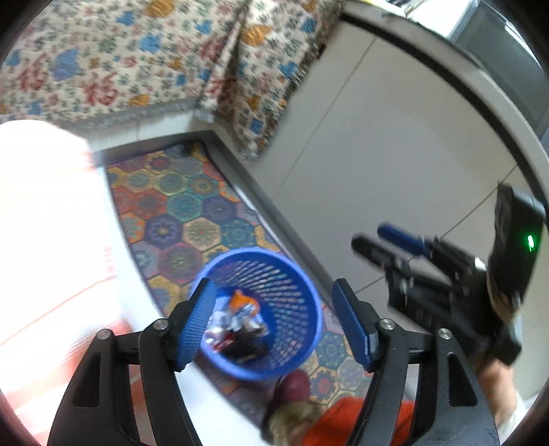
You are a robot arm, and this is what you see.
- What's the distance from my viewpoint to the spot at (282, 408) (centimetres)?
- about 37.9 centimetres
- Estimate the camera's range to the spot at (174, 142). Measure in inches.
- about 32.7 inches
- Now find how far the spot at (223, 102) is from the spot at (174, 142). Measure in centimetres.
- about 32.3 centimetres
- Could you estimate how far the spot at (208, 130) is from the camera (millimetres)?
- about 871 millimetres
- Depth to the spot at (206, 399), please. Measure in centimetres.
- about 39.1 centimetres
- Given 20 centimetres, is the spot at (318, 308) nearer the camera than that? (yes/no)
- no
